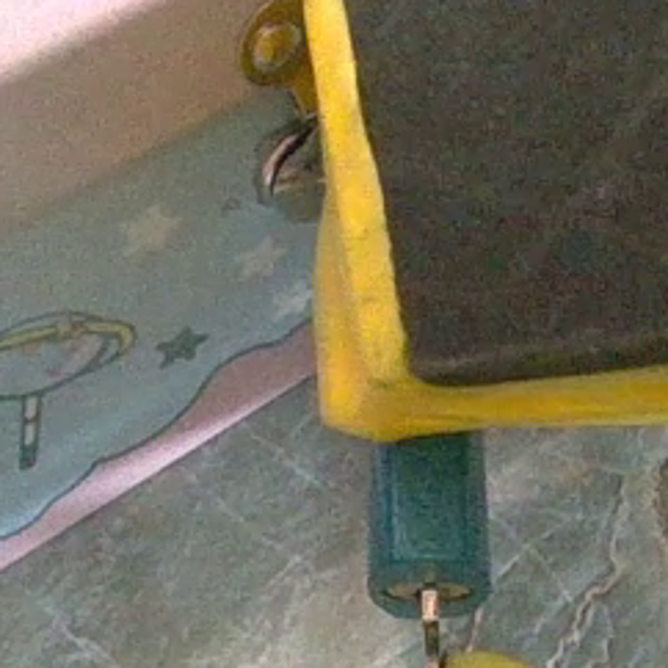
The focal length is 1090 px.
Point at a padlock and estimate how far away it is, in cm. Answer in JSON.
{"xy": [423, 520], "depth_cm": 9.4}
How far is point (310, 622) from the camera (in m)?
0.13
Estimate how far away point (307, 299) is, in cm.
13.2
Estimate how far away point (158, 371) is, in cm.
12.2
